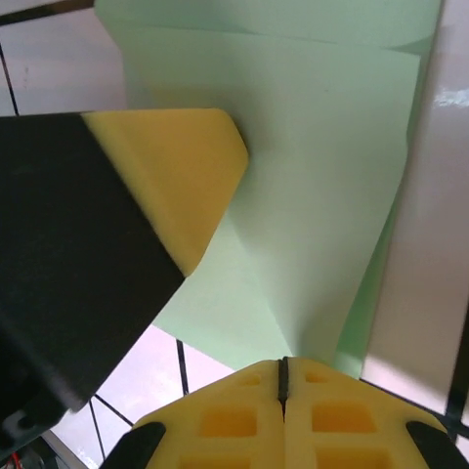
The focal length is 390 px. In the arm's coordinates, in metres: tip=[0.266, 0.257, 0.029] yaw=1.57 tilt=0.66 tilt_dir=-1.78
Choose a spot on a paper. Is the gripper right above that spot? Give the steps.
Paper: at (319, 105)
Going straight down, the gripper lands at: (324, 343)
Gap right in the picture: about -0.001 m
Gap up in the picture: about 0.062 m
Picture right, in the arm's axes = (cos(yaw), sin(yaw)) = (cos(1.57), sin(1.57)) = (0.001, 1.000)
Picture up, in the arm's axes = (-sin(yaw), cos(yaw)) = (-1.000, 0.001)
Move = gap right * picture right + gap up * picture up = -0.001 * (0.001, 1.000) + 0.062 * (-1.000, 0.001) = (-0.062, -0.001) m
Target = tip + move = (0.266, 0.257) + (-0.062, -0.001) = (0.204, 0.256) m
Length of the move = sqrt((-0.062)^2 + (-0.001)^2) = 0.062 m
Lined up (within 0.02 m)? 0.062 >= 0.02, so no
